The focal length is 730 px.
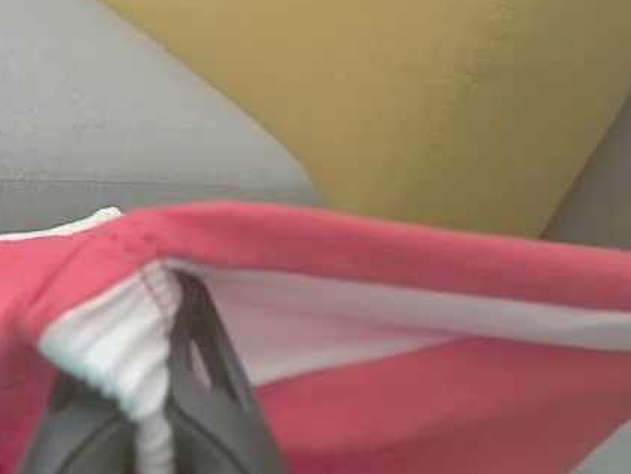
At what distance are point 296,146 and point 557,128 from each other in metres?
0.275

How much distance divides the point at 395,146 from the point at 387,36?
0.378ft

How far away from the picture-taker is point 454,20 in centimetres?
74.8

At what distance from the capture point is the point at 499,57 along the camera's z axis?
0.748 m

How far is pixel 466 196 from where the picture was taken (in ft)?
2.703

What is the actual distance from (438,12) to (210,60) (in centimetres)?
34.4

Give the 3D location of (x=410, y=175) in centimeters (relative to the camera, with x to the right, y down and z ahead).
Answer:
(9.4, -6.4, 79.2)

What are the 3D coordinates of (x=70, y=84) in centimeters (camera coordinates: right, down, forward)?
(-22.2, -14.1, 64.1)

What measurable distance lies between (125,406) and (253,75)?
34.51 inches

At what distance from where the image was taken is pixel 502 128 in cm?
79.5

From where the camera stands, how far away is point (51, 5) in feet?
2.858

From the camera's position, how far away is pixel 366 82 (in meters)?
0.804

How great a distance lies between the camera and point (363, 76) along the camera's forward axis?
80.7 cm

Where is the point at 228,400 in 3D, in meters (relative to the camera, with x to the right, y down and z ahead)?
(-0.010, 0.018, 0.081)

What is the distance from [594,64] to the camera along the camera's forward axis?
2.722ft

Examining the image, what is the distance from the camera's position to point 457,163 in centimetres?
79.3
